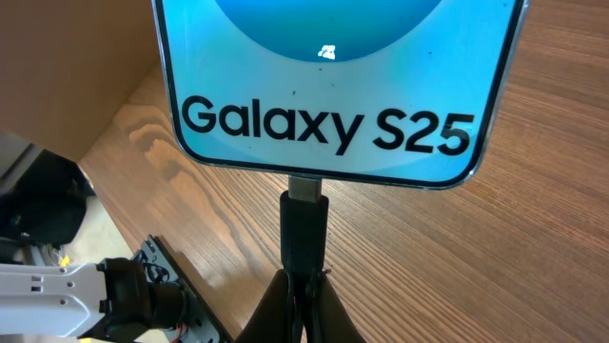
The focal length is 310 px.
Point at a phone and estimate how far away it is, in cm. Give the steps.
Position in the image: (343, 90)
Opposite edges: (167, 94), (500, 94)
Apparent span = 500 - 167 = 333 px
Actual span ≈ 7.2 cm
Depth = focal length * actual span / apparent span = 310 * 7.2 / 333 = 6.7 cm
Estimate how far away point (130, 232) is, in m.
0.602
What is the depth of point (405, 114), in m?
0.065
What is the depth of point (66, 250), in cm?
199.0
